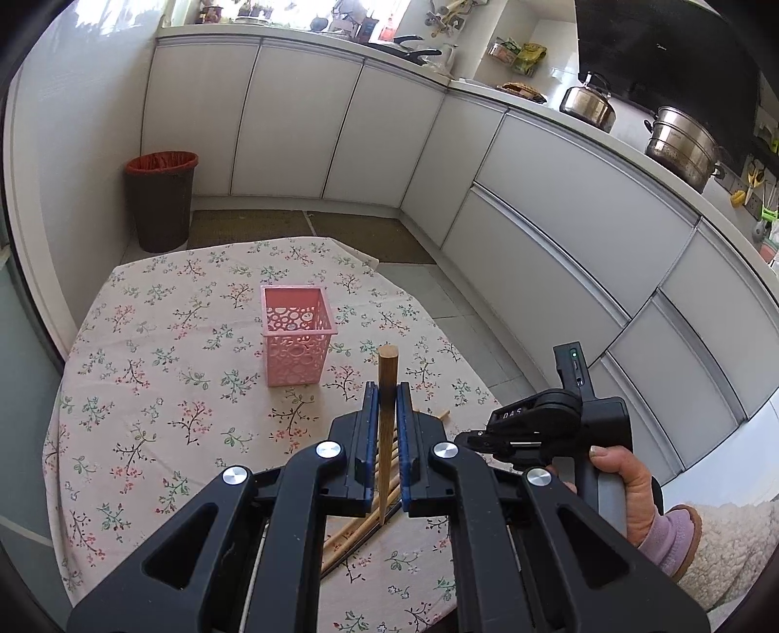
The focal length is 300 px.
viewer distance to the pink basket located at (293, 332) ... 28.3 cm.
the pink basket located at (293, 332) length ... 11.8 cm.
